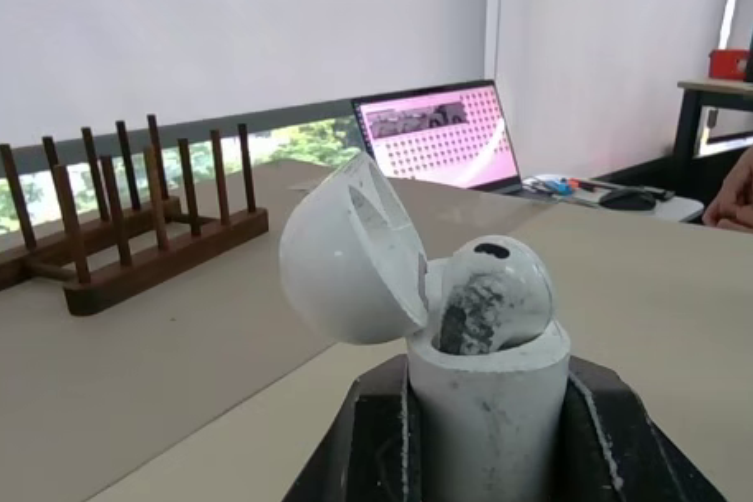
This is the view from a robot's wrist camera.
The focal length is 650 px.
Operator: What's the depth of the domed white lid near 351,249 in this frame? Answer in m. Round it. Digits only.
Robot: 0.07
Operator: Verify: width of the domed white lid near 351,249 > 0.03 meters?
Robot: No.
